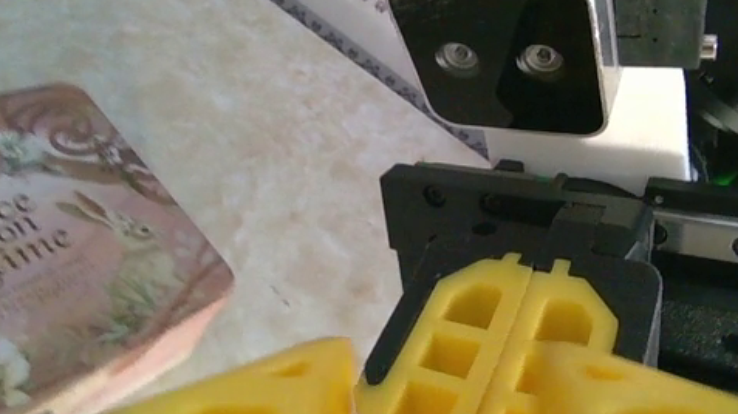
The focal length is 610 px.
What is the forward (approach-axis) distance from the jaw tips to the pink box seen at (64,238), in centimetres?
That'd be 19.4cm.

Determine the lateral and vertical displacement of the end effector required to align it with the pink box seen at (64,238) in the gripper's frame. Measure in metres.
The gripper should go 0.201m to the left and 0.110m down.

